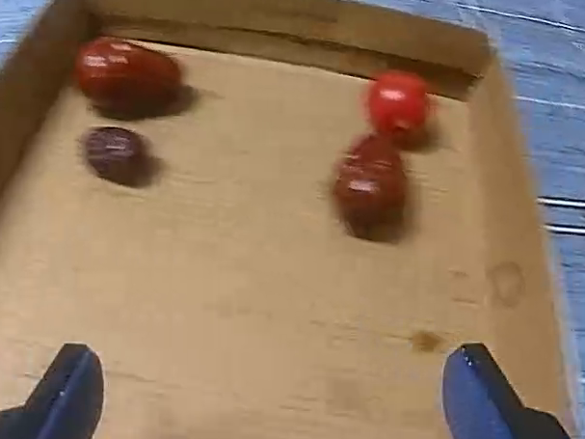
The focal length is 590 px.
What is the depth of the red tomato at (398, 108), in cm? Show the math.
True span ≈ 2.8 cm
Endpoints: (366, 99), (430, 117)
Span in pixels = √((430 - 366)² + (117 - 99)²) = 66 px
Distance = focal length · true span / span in pixels = 590 · 2.8 / 66 = 25.0 cm
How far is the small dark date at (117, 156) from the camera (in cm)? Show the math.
True span ≈ 2.6 cm
Endpoints: (83, 156), (151, 156)
Span in pixels = 151 - 83 = 68 px
Distance = focal length · true span / span in pixels = 590 · 2.6 / 68 = 22.6 cm
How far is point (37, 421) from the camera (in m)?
0.09
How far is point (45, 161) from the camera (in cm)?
22.4
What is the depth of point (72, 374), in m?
0.10
